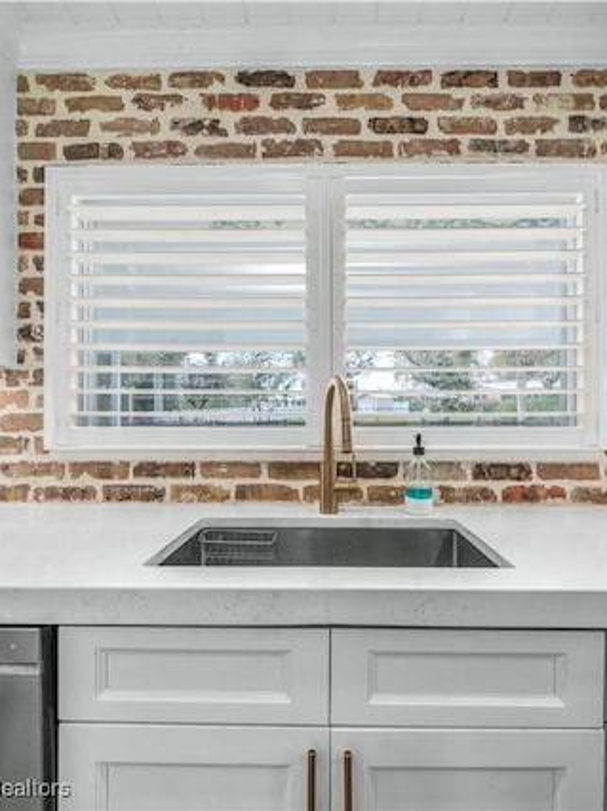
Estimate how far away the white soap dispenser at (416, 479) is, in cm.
193.2
